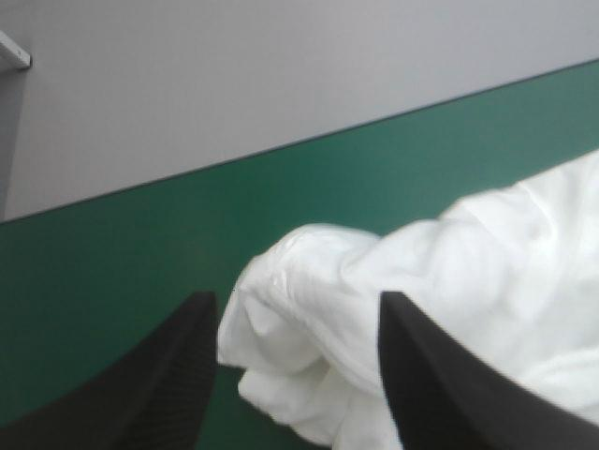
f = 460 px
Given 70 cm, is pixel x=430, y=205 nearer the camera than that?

Yes

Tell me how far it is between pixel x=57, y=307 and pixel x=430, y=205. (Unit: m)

My estimate is 0.270 m.

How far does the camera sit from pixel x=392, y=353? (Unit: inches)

4.1 in or so.

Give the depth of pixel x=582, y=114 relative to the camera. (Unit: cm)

I'd estimate 29.0 cm.

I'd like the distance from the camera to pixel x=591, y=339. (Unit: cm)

Depth: 23.6 cm.

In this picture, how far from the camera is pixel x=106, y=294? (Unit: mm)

Estimated at 329 mm.

